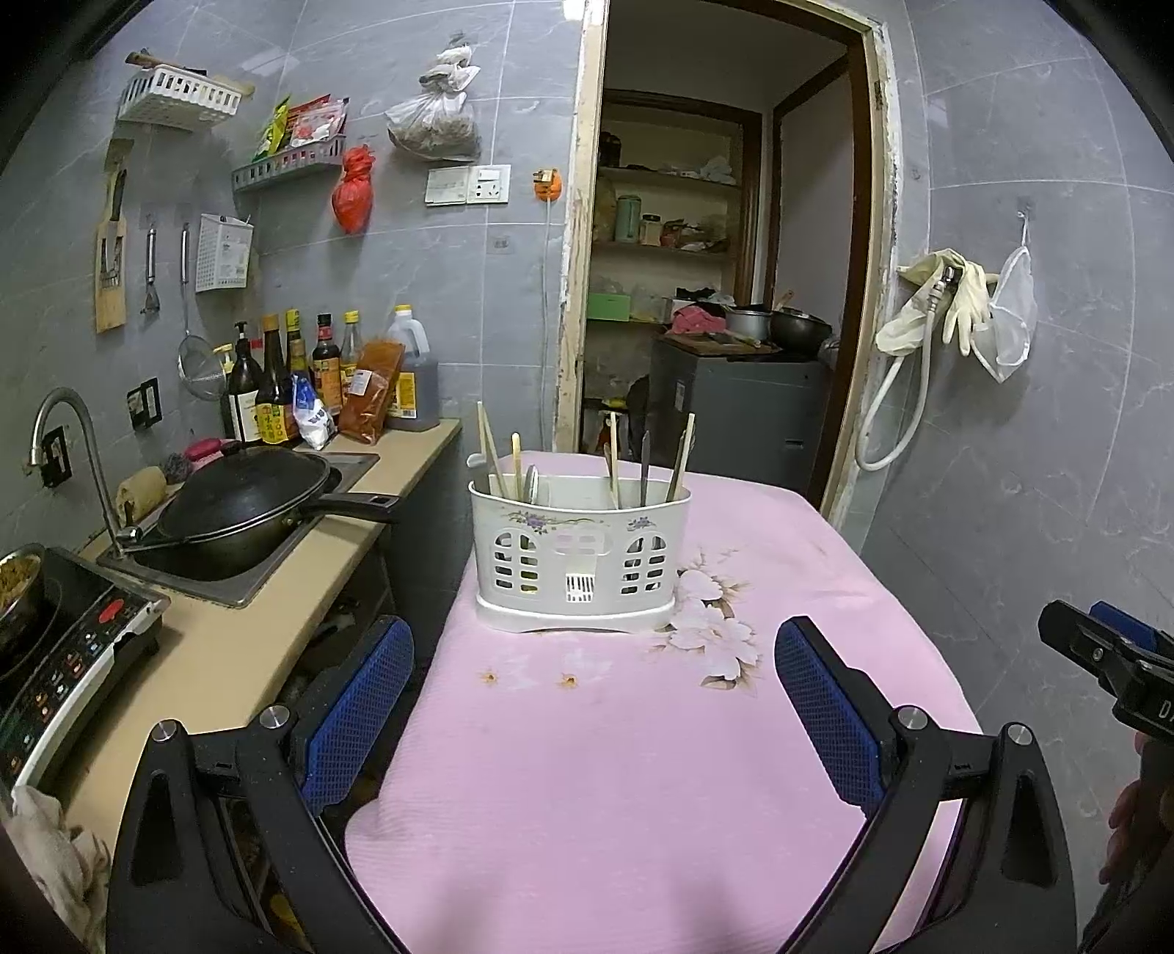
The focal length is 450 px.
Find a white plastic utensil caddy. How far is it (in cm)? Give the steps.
Location: (569, 561)
Opposite edges: (475, 553), (679, 553)
Apparent size = 679 - 475 = 204 px
True size ≈ 17.6 cm
Distance from the camera = focal length · true size / apparent size = 450 · 17.6 / 204 = 38.8 cm
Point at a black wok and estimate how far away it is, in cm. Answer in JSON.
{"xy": [234, 511], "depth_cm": 45.7}
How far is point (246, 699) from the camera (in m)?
0.26
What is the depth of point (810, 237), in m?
1.38
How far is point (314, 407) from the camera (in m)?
0.75
